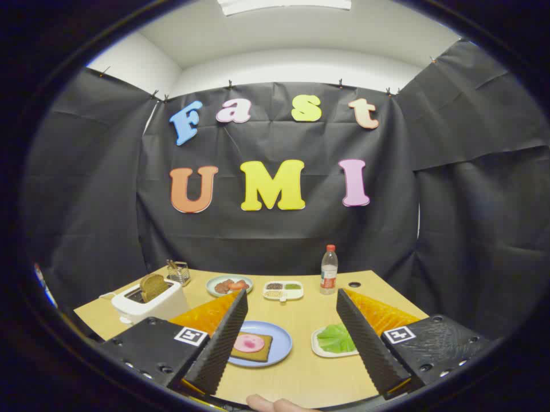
front-most of the spot at [288, 334], the spot at [206, 314] ... spot at [206, 314]
the spot at [207, 159]/the spot at [303, 315] closer to camera ... spot at [303, 315]
the spot at [206, 314] to the spot at [280, 78] straight line (inches) ... 59.7
the spot at [270, 135] range from camera (inches) ... 40.9
distance from the spot at [270, 135] to the spot at [207, 159] (inches) ... 16.6
range to the spot at [280, 78] (inches) ... 41.3
